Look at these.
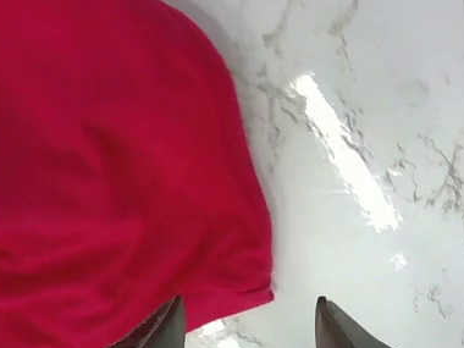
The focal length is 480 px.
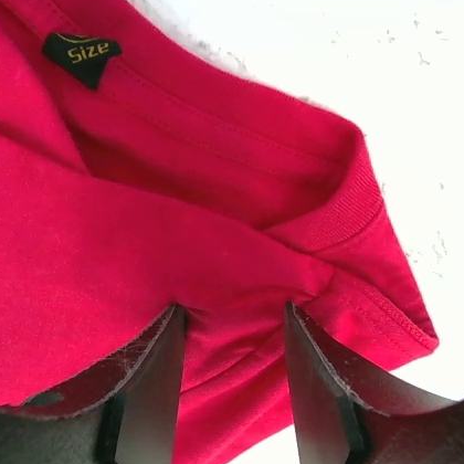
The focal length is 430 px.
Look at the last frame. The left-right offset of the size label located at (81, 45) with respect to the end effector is 41mm left.
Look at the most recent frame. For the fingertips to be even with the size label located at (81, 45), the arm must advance 40mm.
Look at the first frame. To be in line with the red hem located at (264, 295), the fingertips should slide 7mm right.
